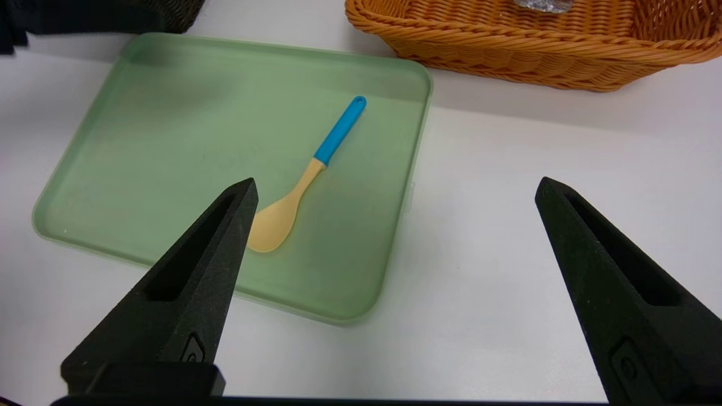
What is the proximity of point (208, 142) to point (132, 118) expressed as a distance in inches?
4.36

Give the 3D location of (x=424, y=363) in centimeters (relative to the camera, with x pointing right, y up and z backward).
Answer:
(4.8, -12.6, -28.9)

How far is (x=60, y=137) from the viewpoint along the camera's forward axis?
43.2 cm

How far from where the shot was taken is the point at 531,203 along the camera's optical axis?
0.321 m

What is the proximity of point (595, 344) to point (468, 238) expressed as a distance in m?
0.241

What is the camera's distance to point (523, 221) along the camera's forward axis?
1.038 ft

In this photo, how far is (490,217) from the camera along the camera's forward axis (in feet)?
1.056

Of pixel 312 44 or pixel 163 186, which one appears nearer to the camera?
pixel 163 186

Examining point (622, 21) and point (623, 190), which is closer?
point (623, 190)

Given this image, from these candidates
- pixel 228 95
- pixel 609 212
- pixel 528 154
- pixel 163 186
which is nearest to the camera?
pixel 609 212

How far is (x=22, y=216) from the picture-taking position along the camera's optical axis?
0.399m

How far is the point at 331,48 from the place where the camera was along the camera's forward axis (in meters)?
0.414

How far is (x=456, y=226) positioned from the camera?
1.062ft

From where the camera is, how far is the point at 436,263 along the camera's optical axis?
315 mm

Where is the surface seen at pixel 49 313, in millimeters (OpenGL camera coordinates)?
(-307, -106, -354)

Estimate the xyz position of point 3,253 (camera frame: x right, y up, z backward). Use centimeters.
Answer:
(-38.3, -5.1, -38.6)

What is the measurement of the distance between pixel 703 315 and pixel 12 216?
0.561m

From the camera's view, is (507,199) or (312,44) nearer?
(507,199)

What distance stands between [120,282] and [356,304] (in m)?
0.235

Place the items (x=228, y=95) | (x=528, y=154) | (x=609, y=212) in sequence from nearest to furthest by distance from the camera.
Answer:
(x=609, y=212) → (x=528, y=154) → (x=228, y=95)

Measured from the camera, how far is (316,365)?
30.1 centimetres

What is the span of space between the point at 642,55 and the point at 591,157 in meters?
0.093

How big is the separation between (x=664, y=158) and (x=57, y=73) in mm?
690
